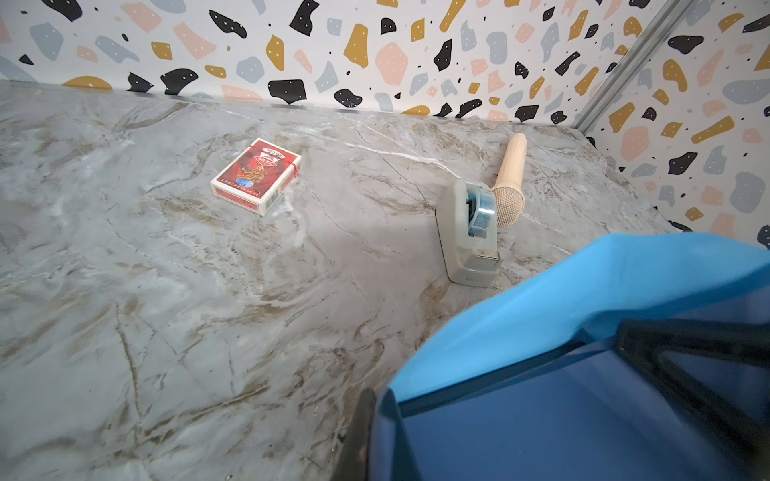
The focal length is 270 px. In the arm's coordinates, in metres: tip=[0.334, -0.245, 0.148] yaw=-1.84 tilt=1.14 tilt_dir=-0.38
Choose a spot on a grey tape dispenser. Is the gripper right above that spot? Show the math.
Grey tape dispenser: at (470, 233)
Going straight down, the gripper lands at: (334, 446)
Error right in the picture ≈ 0.129 m
Error up in the picture ≈ 0.184 m
Picture right, in the arm's axes = (cos(yaw), sin(yaw)) = (cos(-1.84), sin(-1.84)) = (-0.266, -0.964)
Picture up, in the arm's axes = (-sin(yaw), cos(yaw)) = (0.964, -0.266)
Move = error right × picture right + error up × picture up = 0.129 × (-0.266, -0.964) + 0.184 × (0.964, -0.266) = (0.143, -0.173) m
Target = tip + move = (0.334, -0.245) + (0.143, -0.173) = (0.477, -0.418) m
Distance to move = √(0.143² + (-0.173)²) = 0.224 m
Lined up (within 0.02 m)? 0.224 ≥ 0.02, so no
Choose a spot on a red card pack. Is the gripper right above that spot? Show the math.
Red card pack: at (255, 177)
Going straight down, the gripper lands at: (334, 446)
Error right in the picture ≈ -0.112 m
Error up in the picture ≈ 0.228 m
Picture right, in the arm's axes = (cos(yaw), sin(yaw)) = (cos(-1.84), sin(-1.84)) = (-0.266, -0.964)
Picture up, in the arm's axes = (-sin(yaw), cos(yaw)) = (0.964, -0.266)
Move = error right × picture right + error up × picture up = -0.112 × (-0.266, -0.964) + 0.228 × (0.964, -0.266) = (0.250, 0.047) m
Target = tip + move = (0.334, -0.245) + (0.250, 0.047) = (0.584, -0.198) m
Distance to move = √(0.250² + 0.047²) = 0.254 m
Lined up (within 0.02 m)? 0.254 ≥ 0.02, so no
